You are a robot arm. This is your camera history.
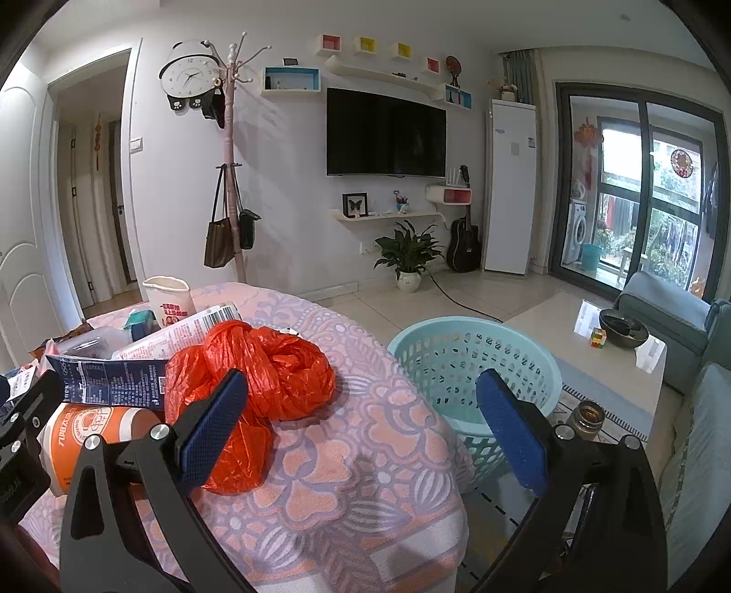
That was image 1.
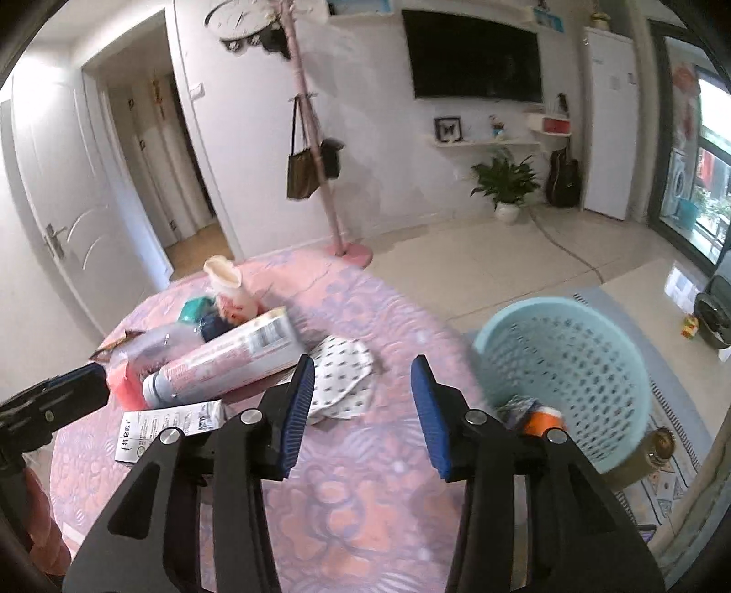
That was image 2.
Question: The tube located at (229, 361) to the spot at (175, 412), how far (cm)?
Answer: Approximately 6.7 centimetres.

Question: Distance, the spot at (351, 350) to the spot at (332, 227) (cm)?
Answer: Approximately 148.8 centimetres.

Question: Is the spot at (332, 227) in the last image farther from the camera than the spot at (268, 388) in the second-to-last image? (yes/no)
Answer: Yes.

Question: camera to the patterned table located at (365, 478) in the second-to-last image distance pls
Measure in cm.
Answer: Approximately 15.4 centimetres.

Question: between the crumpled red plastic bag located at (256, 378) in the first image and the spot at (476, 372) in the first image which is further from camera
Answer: The spot at (476, 372) in the first image.

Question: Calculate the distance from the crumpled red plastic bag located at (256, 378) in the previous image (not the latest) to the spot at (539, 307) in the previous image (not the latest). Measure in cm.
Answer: Approximately 125.1 centimetres.

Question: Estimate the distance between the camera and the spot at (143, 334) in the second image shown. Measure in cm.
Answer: Approximately 23.4 centimetres.

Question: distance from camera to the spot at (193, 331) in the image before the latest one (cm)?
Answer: Approximately 22.4 centimetres.

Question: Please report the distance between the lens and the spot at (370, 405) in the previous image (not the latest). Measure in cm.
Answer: Approximately 21.1 centimetres.

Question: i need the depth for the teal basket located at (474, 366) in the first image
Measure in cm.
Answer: Approximately 50.9 centimetres.

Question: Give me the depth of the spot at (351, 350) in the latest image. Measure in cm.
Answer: Approximately 23.1 centimetres.

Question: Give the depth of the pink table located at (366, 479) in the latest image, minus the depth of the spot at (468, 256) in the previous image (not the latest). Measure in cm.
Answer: -245.3 centimetres.

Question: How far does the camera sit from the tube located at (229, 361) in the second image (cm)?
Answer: Approximately 20.5 centimetres.

